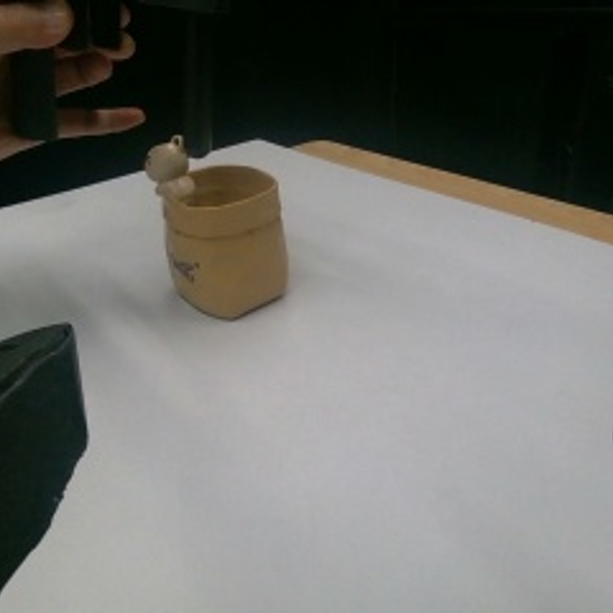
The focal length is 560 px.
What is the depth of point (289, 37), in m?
1.051
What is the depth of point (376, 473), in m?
0.242
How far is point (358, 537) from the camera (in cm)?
21.6
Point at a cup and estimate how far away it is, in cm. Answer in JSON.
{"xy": [226, 223], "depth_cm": 32.2}
